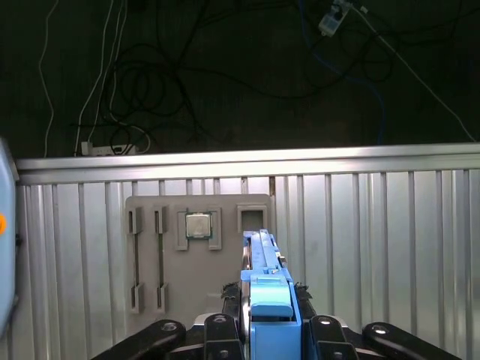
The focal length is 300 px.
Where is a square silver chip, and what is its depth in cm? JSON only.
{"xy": [199, 223], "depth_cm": 40.7}
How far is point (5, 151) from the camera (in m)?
0.400
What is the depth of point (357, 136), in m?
1.246
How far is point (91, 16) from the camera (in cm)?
126.4
